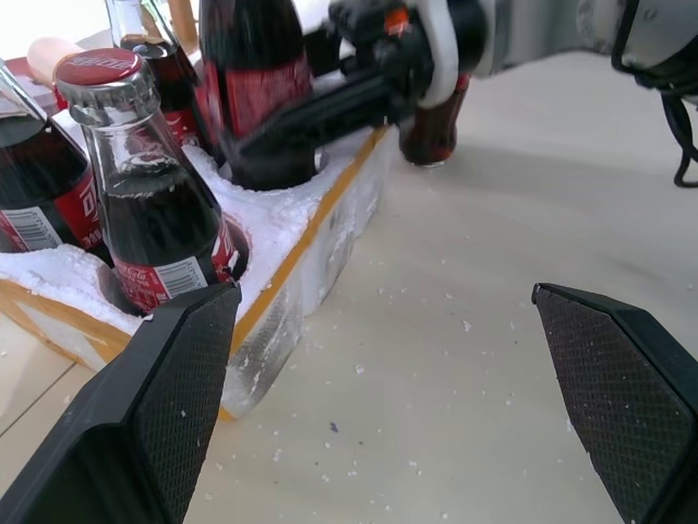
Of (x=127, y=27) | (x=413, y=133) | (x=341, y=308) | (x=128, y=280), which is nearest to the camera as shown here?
(x=128, y=280)

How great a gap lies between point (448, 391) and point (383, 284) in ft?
0.29

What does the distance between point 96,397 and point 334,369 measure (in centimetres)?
21.1

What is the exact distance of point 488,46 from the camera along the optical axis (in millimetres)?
223

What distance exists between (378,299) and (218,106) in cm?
15.8

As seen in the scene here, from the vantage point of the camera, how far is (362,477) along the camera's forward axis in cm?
22.3

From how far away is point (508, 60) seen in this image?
9.04 inches

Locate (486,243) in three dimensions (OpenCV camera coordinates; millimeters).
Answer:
(109, -16, 337)

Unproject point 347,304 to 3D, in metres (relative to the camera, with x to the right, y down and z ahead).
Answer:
(0.000, 0.028, 0.298)

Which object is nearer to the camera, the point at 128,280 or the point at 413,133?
the point at 128,280

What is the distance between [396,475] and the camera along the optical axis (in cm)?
22.4

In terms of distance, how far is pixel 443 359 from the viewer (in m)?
0.27

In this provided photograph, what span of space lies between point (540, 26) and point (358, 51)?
93 mm

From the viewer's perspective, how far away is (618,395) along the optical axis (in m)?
0.07

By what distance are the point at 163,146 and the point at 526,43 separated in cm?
18.6

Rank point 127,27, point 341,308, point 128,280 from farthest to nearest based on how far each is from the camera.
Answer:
point 341,308 > point 127,27 > point 128,280

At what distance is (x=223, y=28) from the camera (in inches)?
7.70

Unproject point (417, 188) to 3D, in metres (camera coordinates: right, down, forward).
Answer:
(0.062, -0.067, 0.384)

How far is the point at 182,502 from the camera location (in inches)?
2.72

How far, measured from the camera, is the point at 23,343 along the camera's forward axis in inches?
10.83

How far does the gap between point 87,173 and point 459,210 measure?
10.66 inches

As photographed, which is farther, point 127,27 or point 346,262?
point 346,262

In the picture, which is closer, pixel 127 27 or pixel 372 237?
pixel 127 27
